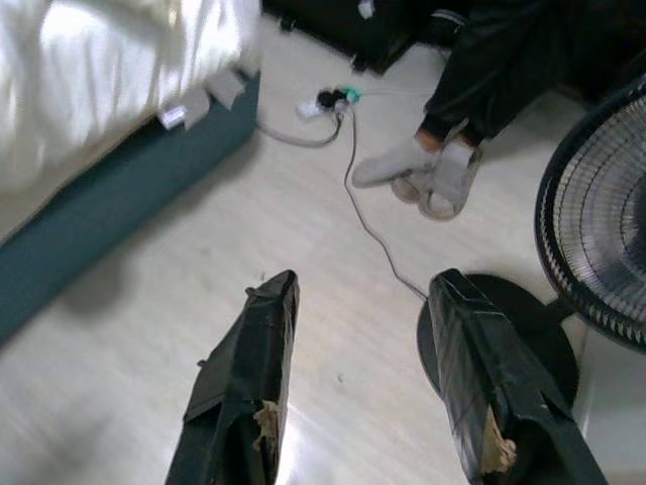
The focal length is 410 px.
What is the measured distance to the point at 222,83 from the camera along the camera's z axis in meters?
0.709

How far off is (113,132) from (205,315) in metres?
0.405

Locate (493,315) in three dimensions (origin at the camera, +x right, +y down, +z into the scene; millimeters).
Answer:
(34, 16, 81)

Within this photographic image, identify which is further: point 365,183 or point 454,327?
point 365,183

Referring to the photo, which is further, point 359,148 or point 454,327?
point 359,148

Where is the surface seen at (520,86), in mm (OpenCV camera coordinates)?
(450, -344, 929)

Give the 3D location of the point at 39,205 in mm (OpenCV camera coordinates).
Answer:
(-406, -45, 585)

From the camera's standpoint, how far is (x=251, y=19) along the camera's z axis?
2.460 ft

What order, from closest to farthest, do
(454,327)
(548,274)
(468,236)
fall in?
(454,327)
(548,274)
(468,236)

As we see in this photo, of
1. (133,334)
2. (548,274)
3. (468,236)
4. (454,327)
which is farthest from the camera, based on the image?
(468,236)

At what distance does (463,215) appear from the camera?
42.78 inches

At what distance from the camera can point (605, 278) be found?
1.849 ft

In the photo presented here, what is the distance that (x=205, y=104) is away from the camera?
2.332ft

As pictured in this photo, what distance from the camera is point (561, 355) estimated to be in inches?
32.55

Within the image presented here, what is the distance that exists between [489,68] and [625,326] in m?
0.632

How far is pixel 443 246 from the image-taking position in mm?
1021

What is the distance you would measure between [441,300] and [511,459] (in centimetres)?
3.8

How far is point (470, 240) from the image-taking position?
1041 millimetres

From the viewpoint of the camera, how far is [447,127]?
39.41 inches

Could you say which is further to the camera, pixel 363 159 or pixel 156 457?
pixel 363 159

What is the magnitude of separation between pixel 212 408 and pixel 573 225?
630 mm

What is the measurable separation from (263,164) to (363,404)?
25.25 inches

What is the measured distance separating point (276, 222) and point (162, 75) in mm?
442
